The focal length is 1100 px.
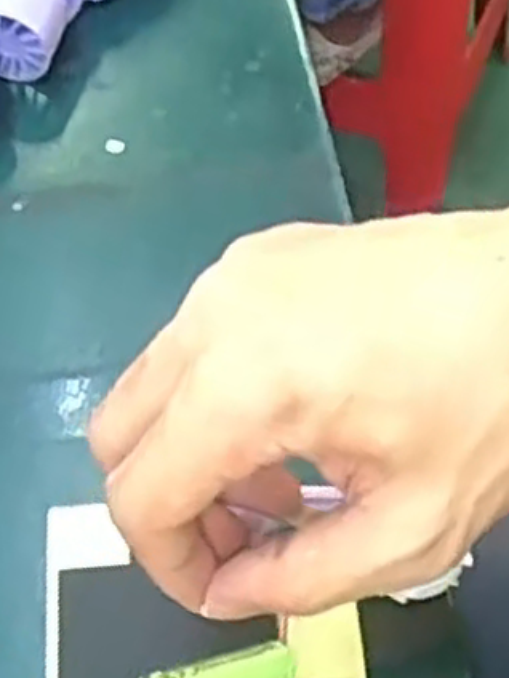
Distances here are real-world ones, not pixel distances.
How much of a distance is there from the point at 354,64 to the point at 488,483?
4.153 feet

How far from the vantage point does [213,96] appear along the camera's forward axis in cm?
52.6

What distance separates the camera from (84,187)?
49.0 cm

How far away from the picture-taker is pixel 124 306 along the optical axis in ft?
1.492

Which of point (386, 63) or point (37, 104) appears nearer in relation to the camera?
point (37, 104)

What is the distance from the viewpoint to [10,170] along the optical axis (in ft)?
1.630

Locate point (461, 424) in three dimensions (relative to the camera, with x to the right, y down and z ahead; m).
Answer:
(0.045, 0.019, 0.239)

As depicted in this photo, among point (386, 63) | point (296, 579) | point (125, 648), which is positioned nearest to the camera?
point (296, 579)

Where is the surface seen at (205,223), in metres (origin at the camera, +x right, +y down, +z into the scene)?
(-0.021, -0.049, 0.482)

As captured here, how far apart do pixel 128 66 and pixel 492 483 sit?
0.351 meters

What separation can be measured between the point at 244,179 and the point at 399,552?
0.279 meters

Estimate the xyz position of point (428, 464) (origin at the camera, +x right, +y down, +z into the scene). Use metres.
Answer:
(0.038, 0.028, 0.240)

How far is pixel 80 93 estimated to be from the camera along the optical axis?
530 mm

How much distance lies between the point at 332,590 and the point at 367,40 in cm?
121.7

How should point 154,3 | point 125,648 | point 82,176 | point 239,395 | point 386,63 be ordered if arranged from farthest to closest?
point 386,63
point 154,3
point 82,176
point 125,648
point 239,395

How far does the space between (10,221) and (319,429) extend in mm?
276

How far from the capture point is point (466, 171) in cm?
164.7

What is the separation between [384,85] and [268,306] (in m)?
1.317

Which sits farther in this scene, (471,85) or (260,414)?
(471,85)

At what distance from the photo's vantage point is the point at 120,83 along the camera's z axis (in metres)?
0.533

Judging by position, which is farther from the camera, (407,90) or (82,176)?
(407,90)

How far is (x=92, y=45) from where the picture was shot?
0.548m

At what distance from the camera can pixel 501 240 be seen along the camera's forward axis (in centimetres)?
24.9
